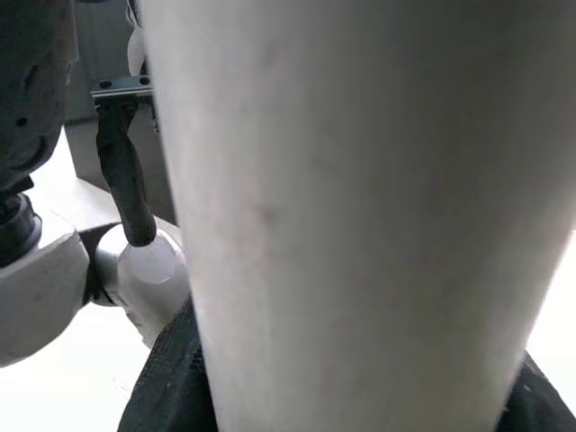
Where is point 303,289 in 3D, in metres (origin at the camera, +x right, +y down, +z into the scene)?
(0.002, 0.011, 0.051)

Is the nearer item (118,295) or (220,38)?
(220,38)

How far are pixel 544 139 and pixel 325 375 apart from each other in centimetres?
4.4

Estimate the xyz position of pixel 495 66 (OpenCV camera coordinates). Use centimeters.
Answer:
(2.3, -1.6, 4.0)

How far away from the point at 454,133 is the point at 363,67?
0.043 feet

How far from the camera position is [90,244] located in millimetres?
270

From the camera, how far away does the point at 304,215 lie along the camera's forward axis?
1.86 inches

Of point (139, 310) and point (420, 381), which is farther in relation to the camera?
point (139, 310)

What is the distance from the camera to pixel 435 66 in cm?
4.0

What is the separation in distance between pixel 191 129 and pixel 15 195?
0.202 metres

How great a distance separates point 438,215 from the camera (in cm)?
4.6

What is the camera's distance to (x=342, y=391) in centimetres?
5.7

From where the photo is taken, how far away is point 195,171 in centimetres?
5.2

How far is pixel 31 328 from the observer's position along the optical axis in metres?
0.211

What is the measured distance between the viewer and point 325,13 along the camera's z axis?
0.128 ft

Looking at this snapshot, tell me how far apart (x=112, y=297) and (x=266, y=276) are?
0.844 ft

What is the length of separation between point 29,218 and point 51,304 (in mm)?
54

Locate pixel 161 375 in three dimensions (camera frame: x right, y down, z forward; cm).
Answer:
(-2.2, 2.8, 6.2)

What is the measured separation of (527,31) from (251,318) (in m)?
0.050

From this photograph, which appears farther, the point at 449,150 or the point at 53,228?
the point at 53,228

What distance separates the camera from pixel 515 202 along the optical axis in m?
0.047
